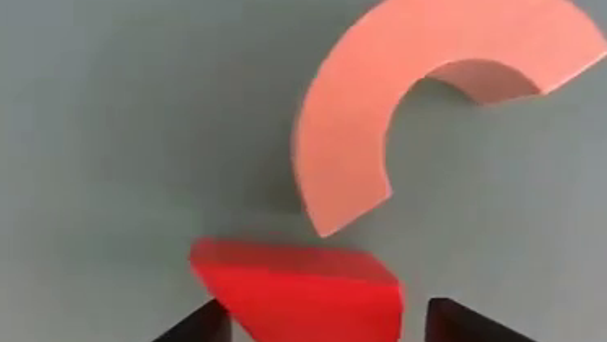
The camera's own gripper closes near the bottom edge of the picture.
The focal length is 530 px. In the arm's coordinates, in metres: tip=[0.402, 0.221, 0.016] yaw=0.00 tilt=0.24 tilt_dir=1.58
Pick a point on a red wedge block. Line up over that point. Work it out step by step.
Red wedge block: at (319, 328)
Going straight down, the gripper lands at: (340, 326)
Gap right in the image ≈ -0.005 m
Gap up in the image ≈ 0.004 m
Image right, in the arm's axes = (cos(yaw), sin(yaw)) = (cos(0.00), sin(0.00)) = (1.000, 0.000)
Image up, in the arm's axes = (-sin(yaw), cos(yaw)) = (0.000, 1.000)
Move = gap right * image right + gap up * image up = -0.005 * (1.000, 0.000) + 0.004 * (0.000, 1.000) = (-0.005, 0.004) m
Goal = tip + move = (0.402, 0.221) + (-0.005, 0.004) = (0.397, 0.225) m
Length of the move = sqrt((-0.005)^2 + 0.004^2) = 0.006 m
Lined up before the move (within 0.02 m)? 0.006 < 0.02, so yes
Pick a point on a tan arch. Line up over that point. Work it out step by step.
Tan arch: at (373, 70)
Going straight down, the gripper lands at: (340, 326)
Gap right in the image ≈ 0.003 m
Gap up in the image ≈ 0.048 m
Image right, in the arm's axes = (cos(yaw), sin(yaw)) = (cos(0.00), sin(0.00)) = (1.000, 0.000)
Image up, in the arm's axes = (-sin(yaw), cos(yaw)) = (0.000, 1.000)
Move = gap right * image right + gap up * image up = 0.003 * (1.000, 0.000) + 0.048 * (0.000, 1.000) = (0.003, 0.048) m
Goal = tip + move = (0.402, 0.221) + (0.003, 0.048) = (0.405, 0.269) m
Length of the move = sqrt(0.003^2 + 0.048^2) = 0.048 m
Lined up before the move (within 0.02 m)? 0.048 >= 0.02, so no
